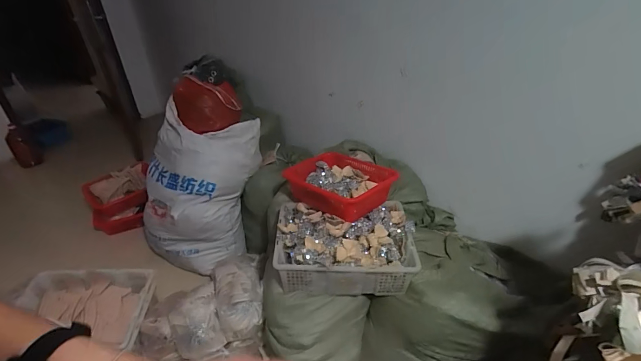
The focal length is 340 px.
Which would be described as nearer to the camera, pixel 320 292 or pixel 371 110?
pixel 320 292

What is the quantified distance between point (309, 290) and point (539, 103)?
1.152m

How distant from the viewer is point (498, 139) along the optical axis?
62.09 inches

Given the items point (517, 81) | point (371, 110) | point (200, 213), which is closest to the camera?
point (517, 81)

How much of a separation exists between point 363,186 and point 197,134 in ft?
2.641

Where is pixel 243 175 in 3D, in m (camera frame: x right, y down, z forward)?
(-0.376, -0.026, 1.640)

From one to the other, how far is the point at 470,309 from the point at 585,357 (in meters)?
0.388

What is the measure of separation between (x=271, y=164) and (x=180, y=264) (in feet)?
2.265

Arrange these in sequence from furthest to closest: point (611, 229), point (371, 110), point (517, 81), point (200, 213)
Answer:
point (371, 110)
point (200, 213)
point (517, 81)
point (611, 229)

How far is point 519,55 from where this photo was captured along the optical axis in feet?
3.893

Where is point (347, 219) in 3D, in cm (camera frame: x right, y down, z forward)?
(9.7, 14.0, 120.1)

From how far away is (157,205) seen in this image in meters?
1.615

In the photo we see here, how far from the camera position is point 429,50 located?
125.4 centimetres

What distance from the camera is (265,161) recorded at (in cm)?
176.3

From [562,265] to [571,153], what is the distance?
479 mm

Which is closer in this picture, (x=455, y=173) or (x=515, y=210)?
(x=515, y=210)

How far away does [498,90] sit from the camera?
1.372 m

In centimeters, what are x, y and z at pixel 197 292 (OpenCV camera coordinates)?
(-50.3, 45.6, 137.7)

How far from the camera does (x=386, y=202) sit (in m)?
1.320

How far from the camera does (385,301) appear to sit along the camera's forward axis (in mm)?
1235

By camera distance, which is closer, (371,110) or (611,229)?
(611,229)

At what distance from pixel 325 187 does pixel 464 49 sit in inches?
26.63

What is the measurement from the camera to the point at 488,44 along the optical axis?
1118 mm
